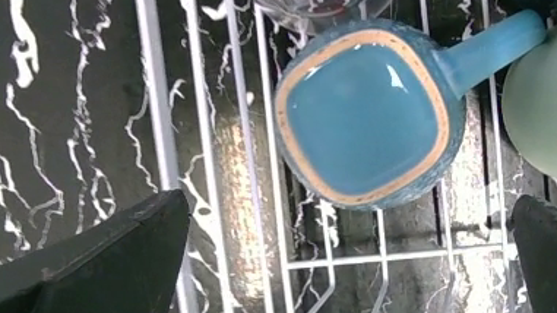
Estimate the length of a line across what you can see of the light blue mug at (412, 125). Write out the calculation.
Physical size ≈ 5.5 cm
Opposite edges: (407, 26), (417, 196)
Size in pixels = √((417 - 407)² + (196 - 26)²) = 170 px
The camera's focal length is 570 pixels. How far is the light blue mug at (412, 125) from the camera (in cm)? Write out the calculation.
Depth = focal length · physical size / size in pixels = 570 · 5.5 / 170 = 18.4 cm
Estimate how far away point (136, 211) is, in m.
0.124
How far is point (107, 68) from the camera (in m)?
0.301
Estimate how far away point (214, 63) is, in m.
0.299
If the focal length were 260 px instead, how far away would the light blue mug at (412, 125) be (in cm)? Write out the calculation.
Depth = focal length · physical size / size in pixels = 260 · 5.5 / 170 = 8.4 cm
